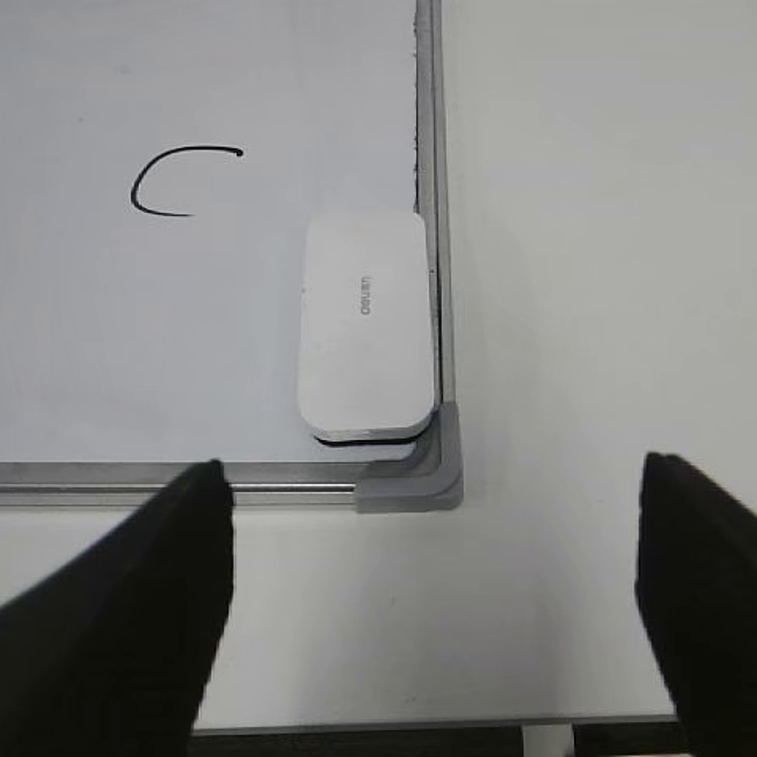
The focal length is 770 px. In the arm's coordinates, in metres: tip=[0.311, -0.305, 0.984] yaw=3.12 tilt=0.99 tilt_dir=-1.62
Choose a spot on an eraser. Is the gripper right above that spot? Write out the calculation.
Eraser: pixel (366, 324)
Going straight down, the gripper lands at: (400, 702)
Offset right in the image ≈ -0.017 m
Offset up in the image ≈ 0.152 m
Image right, in the arm's axes = (cos(yaw), sin(yaw)) = (cos(3.12), sin(3.12)) = (-1.000, 0.022)
Image up, in the arm's axes = (-sin(yaw), cos(yaw)) = (-0.022, -1.000)
Move = offset right × image right + offset up × image up = -0.017 × (-1.000, 0.022) + 0.152 × (-0.022, -1.000) = (0.014, -0.152) m
New position = tip + move = (0.311, -0.305) + (0.014, -0.152) = (0.325, -0.457) m
Length of the move = √(0.014² + (-0.152)²) = 0.153 m
Lined up (within 0.02 m)? 0.153 ≥ 0.02, so no
